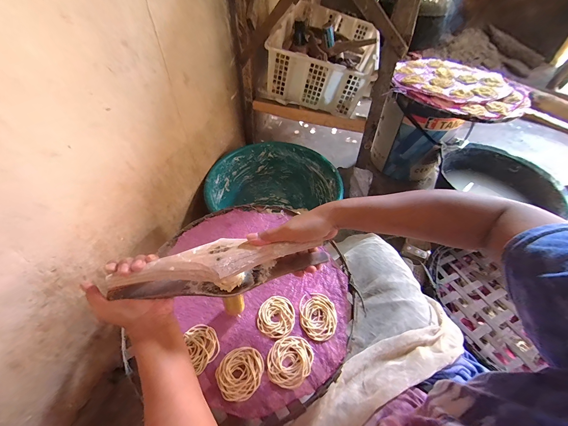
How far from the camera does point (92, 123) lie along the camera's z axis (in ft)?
1.443

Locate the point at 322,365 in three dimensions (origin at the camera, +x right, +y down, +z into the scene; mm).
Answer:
(62, 245, 413)

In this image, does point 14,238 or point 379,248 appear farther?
point 379,248

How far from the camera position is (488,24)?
1963 mm

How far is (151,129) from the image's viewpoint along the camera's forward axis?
0.581 metres

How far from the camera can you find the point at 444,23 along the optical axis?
5.634 feet

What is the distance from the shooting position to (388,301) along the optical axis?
55.5 cm

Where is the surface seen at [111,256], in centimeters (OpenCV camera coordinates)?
(-35.9, 9.0, 53.5)

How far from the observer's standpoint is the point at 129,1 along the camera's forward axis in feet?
1.530

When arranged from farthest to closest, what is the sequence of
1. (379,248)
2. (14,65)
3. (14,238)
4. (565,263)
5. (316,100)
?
(316,100), (379,248), (14,238), (14,65), (565,263)

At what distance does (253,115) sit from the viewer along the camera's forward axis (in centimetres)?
104.4

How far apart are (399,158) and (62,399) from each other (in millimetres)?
1196

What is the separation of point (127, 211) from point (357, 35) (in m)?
1.163

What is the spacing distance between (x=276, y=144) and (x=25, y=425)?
3.008 feet

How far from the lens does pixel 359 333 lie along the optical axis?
0.534m

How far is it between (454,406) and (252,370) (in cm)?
26.9

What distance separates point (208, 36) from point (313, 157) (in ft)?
1.607

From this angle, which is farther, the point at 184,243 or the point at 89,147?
the point at 184,243

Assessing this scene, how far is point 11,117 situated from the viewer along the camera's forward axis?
0.330m

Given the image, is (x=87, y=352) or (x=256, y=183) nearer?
(x=87, y=352)

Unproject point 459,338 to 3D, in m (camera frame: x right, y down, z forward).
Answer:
(0.373, 0.267, 0.546)

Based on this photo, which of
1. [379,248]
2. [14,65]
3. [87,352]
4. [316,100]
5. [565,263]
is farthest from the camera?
[316,100]

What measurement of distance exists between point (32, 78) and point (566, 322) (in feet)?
2.168
